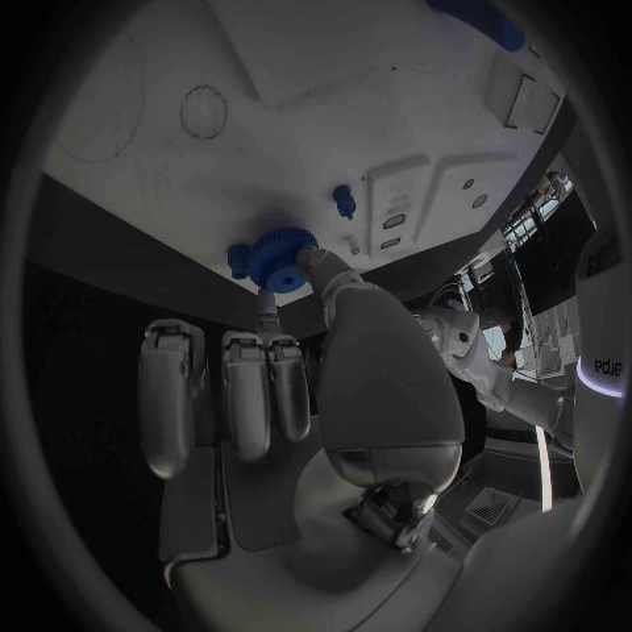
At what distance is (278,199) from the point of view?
116 mm

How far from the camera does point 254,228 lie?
134 mm

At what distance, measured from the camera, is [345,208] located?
0.394 feet

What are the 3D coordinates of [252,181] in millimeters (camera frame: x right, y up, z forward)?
(-38, 68, 97)

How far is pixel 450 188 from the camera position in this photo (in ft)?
0.40

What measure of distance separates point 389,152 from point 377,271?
20.1cm

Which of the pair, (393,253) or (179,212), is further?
(393,253)

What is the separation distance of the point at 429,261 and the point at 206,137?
1.234 ft

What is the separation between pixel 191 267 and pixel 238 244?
0.191ft

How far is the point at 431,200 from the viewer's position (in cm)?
13.7

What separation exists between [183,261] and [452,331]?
39.7cm

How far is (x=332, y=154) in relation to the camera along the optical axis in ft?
0.31

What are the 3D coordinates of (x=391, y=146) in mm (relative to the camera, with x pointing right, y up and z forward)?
(55, 91, 92)

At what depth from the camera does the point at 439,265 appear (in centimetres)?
33.2

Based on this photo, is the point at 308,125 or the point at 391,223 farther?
the point at 391,223

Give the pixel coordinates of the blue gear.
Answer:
[277, 257]

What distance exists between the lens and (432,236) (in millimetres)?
204

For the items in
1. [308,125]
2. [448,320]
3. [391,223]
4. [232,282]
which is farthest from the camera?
[448,320]

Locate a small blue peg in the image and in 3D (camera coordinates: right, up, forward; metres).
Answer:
(344, 200), at (0.024, 0.067, 0.119)
